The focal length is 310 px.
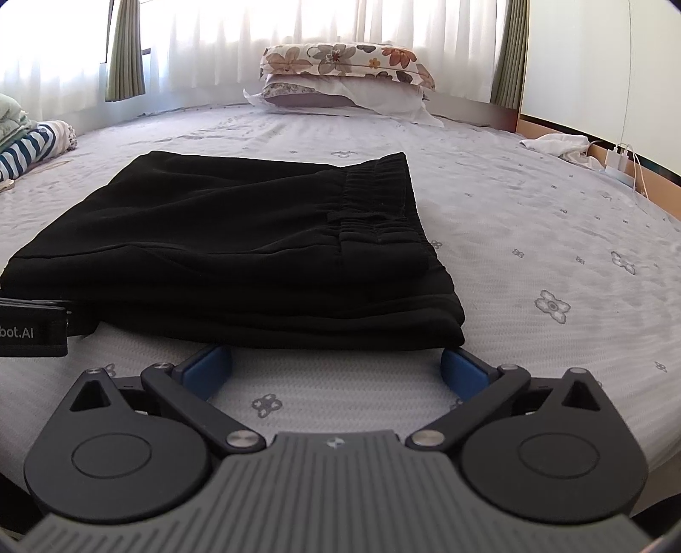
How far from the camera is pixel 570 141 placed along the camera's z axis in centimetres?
91.5

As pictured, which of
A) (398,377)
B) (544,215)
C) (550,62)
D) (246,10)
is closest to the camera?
(398,377)

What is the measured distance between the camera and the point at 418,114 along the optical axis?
3.902 ft

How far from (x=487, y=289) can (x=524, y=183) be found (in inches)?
16.54

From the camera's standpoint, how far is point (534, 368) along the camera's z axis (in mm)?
141

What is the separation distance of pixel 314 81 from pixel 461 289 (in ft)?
3.953

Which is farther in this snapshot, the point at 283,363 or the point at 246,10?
the point at 246,10

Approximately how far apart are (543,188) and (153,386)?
24.94 inches

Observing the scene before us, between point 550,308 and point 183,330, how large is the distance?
0.232 metres

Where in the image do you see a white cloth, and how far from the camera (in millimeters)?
[558,144], 895 millimeters

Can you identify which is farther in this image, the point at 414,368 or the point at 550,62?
the point at 550,62

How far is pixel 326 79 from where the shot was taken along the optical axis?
111.5cm

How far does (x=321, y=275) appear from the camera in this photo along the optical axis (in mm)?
158

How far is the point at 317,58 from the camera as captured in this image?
1.073m

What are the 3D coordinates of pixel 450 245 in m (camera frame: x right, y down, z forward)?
(0.095, -0.021, 0.258)

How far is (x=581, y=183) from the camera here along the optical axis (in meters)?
0.580

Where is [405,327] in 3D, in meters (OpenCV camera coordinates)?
(0.032, 0.027, 0.144)

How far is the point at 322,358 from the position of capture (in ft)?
0.480
